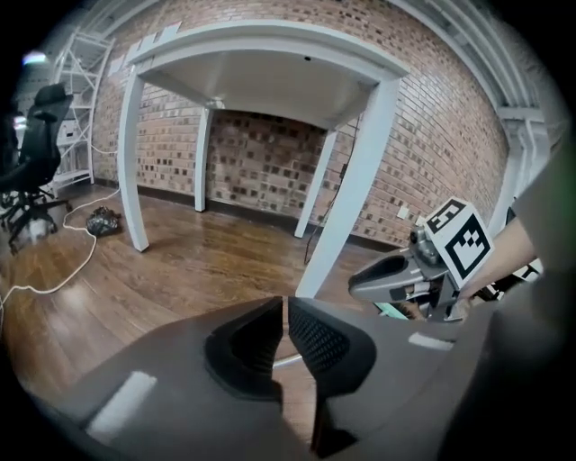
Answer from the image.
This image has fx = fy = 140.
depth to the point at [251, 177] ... 816 mm.
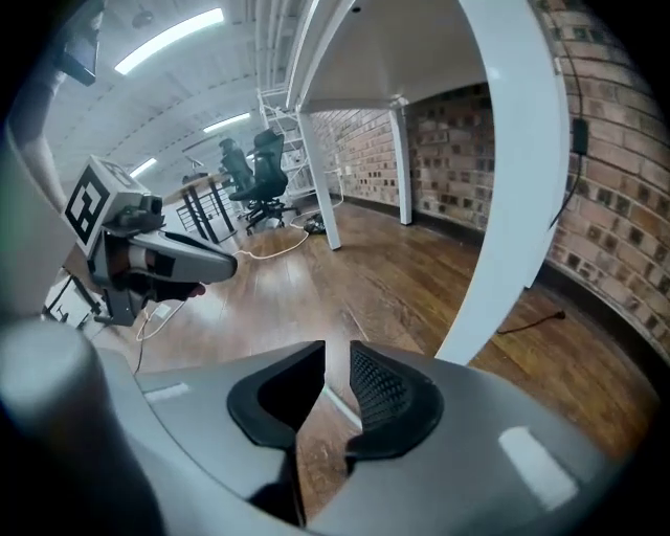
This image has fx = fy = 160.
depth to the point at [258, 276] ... 773 mm.
